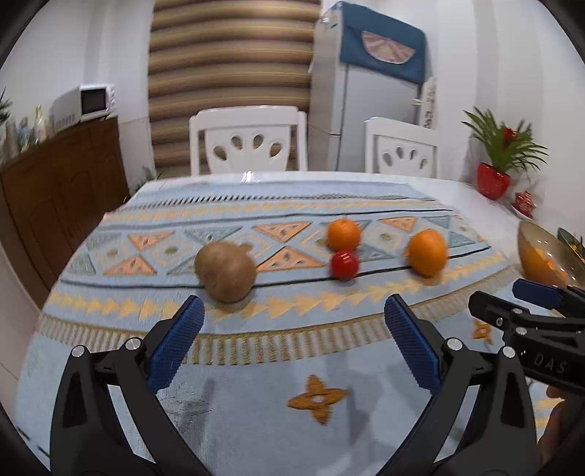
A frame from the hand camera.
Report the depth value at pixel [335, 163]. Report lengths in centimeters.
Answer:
Roughly 119.9 centimeters
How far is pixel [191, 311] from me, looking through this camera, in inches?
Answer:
Roughly 3.8 inches
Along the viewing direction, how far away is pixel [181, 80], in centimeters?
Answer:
Roughly 126.5 centimeters
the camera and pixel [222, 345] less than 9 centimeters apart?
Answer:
No
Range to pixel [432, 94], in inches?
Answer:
Roughly 28.9 inches
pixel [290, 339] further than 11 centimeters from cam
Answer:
Yes
